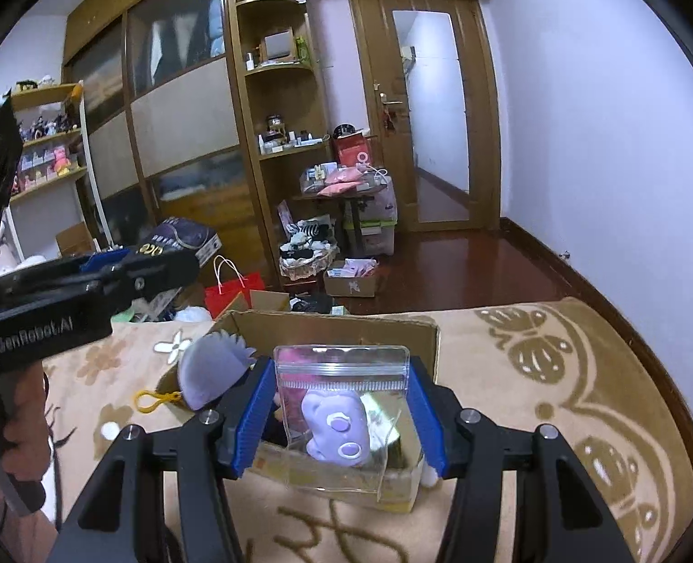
deeper object, pixel x=506, y=124 vs pixel x=319, y=386	pixel x=506, y=124
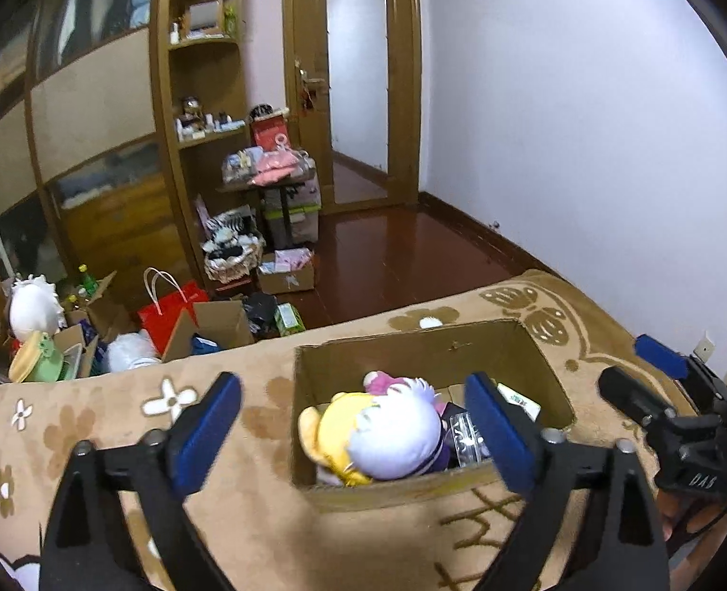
deeper object, pixel x=165, y=301 vs pixel x=563, y=219	pixel x=563, y=219
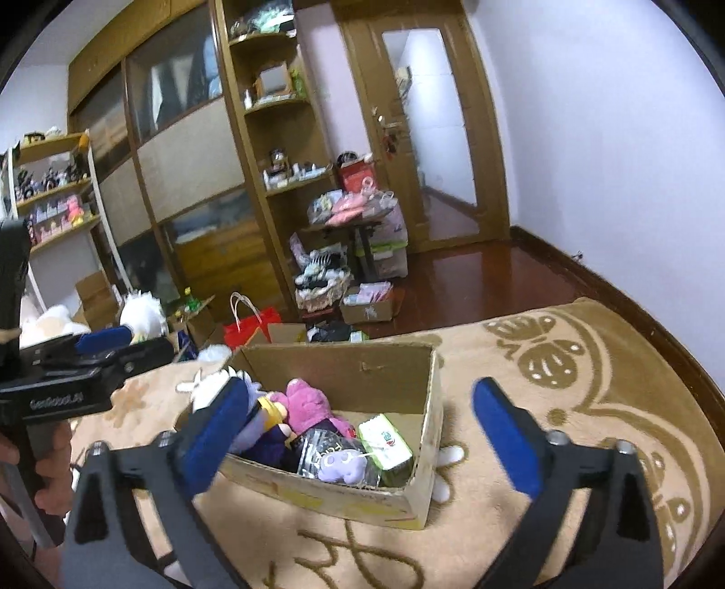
deeper object, pixel x=330, y=233 vs pixel x=480, y=209	pixel x=480, y=209
